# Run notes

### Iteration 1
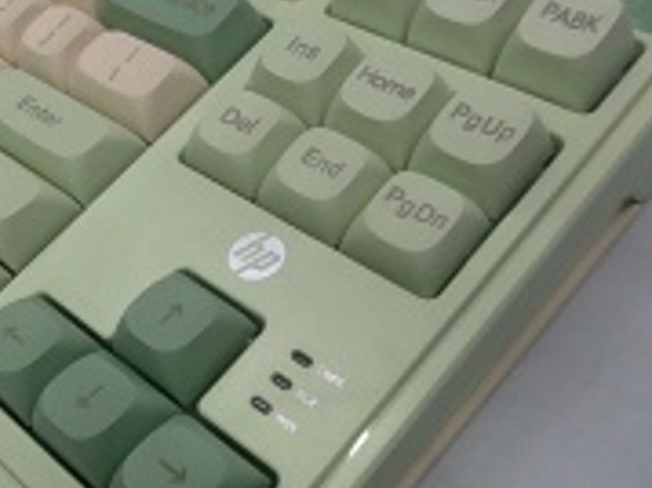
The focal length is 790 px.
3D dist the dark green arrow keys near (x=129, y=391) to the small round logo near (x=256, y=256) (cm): 3.3
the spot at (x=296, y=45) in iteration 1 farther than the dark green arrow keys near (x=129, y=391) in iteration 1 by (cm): 4.2

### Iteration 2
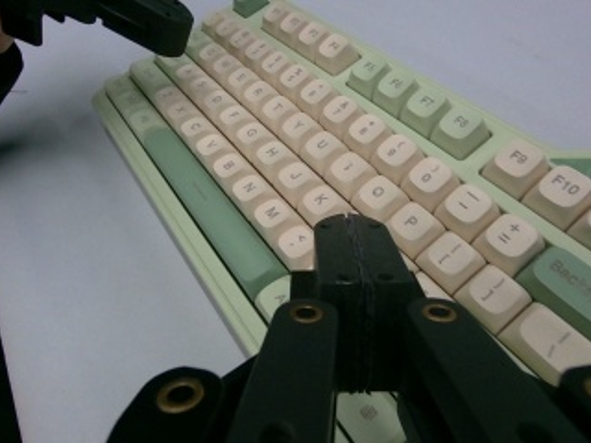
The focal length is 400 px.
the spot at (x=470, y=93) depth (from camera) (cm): 22.0
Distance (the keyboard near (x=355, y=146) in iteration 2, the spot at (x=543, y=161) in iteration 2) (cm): 7.4
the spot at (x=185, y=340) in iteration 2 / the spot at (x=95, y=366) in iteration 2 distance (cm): 4.2
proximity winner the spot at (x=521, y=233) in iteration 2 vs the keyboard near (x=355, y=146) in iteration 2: spot at (x=521, y=233) in iteration 2
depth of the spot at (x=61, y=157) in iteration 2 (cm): 26.9
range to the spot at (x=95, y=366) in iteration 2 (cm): 17.8
